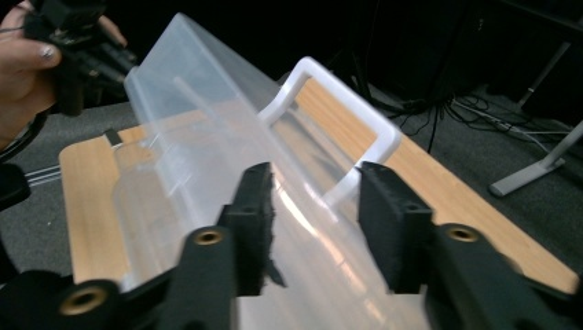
The surface at (x=57, y=217) lies at roughly 112.0 cm from the camera.
The surface at (x=69, y=219) lies at roughly 43.3 cm from the camera.
The z-distance from the camera to the surface at (x=91, y=151) is 52.5 cm.
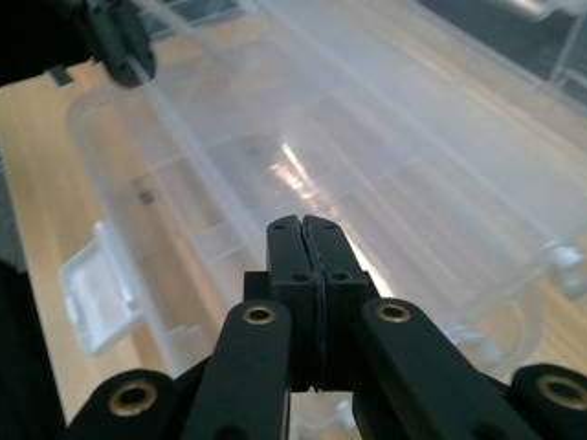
The surface at (x=140, y=345) lies at roughly 29.3 cm from the camera.
The surface at (x=19, y=332) lies at roughly 30.9 cm from the camera.
The z-distance from the camera to the surface at (x=406, y=413) is 5.3 cm.
